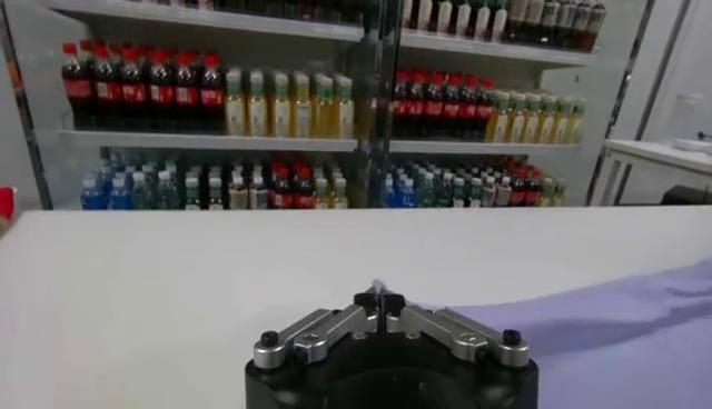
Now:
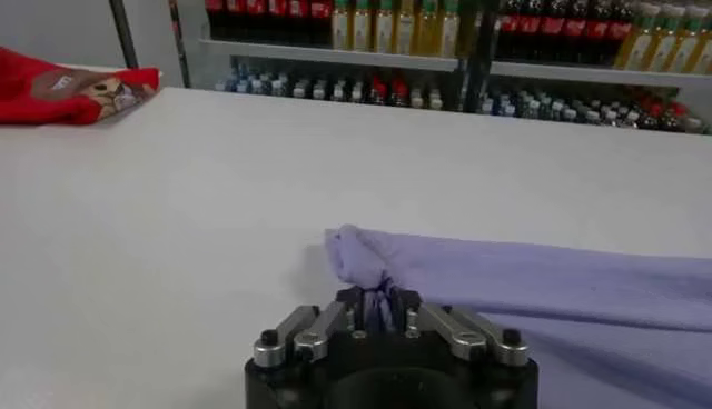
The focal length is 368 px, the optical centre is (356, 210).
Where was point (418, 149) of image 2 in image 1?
[393, 260]
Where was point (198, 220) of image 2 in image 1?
out of view
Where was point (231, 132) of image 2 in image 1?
[152, 269]
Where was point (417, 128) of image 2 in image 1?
[378, 231]
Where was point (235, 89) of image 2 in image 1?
[110, 184]
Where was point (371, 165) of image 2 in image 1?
[352, 291]
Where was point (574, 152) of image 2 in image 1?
[535, 240]
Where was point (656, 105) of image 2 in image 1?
[518, 168]
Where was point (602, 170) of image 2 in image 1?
[569, 257]
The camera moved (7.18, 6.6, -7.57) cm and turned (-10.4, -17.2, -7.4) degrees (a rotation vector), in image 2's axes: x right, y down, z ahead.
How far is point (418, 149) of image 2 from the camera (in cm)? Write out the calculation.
Same point in image 1: (393, 260)
Lens distortion: small
With the camera's turn undone = (393, 260) rotated by (10.4, 17.2, 7.4) degrees = (508, 206)
Disparity in x = 508 - 418 = 90 px
Pixels from centre = 508 - 356 = 152 px
Depth = (focal length × move right - pixels from centre × move ahead) / disparity = (368 × 7.18 - 152 × (-7.57)) / 90 = (2642.24 - (-1150.64)) / 90 = 3792.88 / 90 = 42.1 cm
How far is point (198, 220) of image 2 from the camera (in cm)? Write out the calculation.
Same point in image 1: out of view, so can't triangulate
Depth ≈ 30.7 cm
